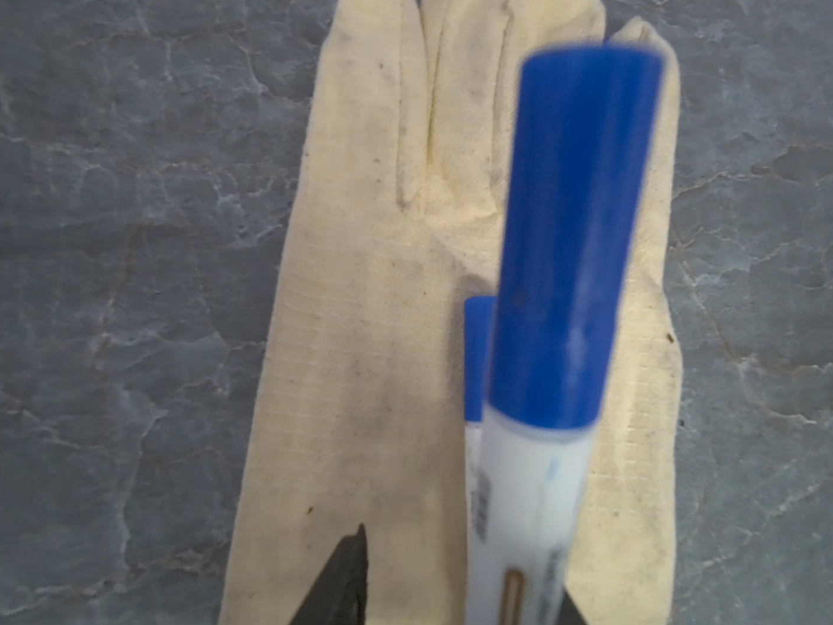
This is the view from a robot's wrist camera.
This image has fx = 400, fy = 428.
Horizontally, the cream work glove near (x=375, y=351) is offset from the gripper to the left.
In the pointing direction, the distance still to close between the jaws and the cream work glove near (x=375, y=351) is 4cm.
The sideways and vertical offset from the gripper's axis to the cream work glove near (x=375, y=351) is 1cm to the left and 3cm up.
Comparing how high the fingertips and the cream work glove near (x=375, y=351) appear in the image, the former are lower.
